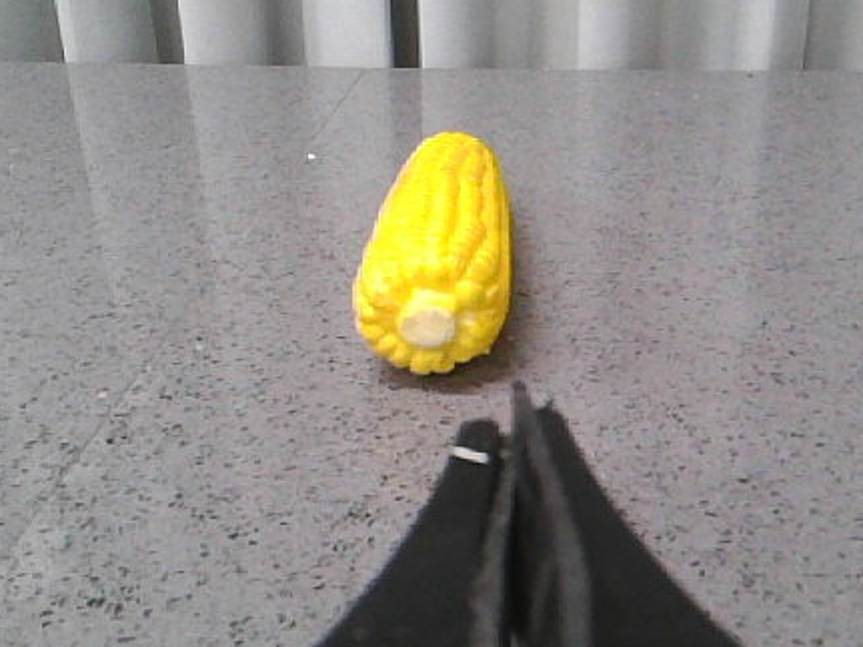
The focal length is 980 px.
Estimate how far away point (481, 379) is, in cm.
31.7
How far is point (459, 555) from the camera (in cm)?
8.3
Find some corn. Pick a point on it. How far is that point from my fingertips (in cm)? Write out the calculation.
Where the fingertips would meet: pixel (523, 491), depth ≈ 11.7 cm
Corn: pixel (439, 251), depth ≈ 30.5 cm
Forward = object depth - fingertip depth = 30.5 - 11.7 = 18.8 cm
Right of the fingertips ≈ -2.1 cm
Down from the fingertips ≈ -2.3 cm
Distance = sqrt(forward^2 + right^2 + down^2) = sqrt(18.8^2 + (-2.1)^2 + (-2.3)^2) = 19.1 cm
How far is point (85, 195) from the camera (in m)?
0.470
